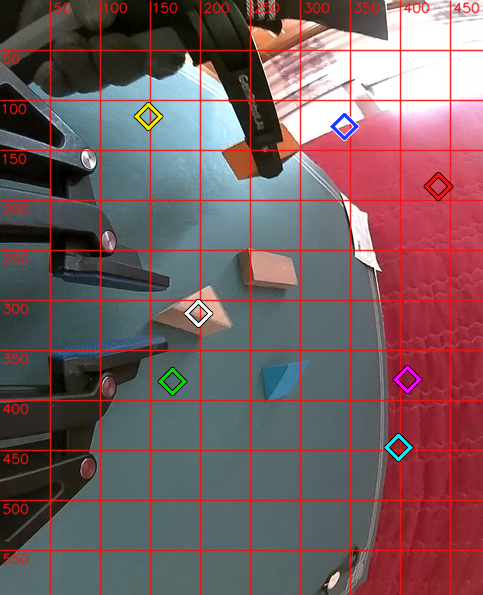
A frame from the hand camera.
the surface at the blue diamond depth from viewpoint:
73 cm.
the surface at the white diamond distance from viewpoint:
14 cm.
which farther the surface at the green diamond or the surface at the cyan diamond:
The surface at the cyan diamond.
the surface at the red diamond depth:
46 cm.
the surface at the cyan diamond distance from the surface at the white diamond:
45 cm.
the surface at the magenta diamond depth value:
41 cm.
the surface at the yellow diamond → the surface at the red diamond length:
60 cm.
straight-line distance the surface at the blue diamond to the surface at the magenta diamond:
79 cm.
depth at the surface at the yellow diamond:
19 cm.
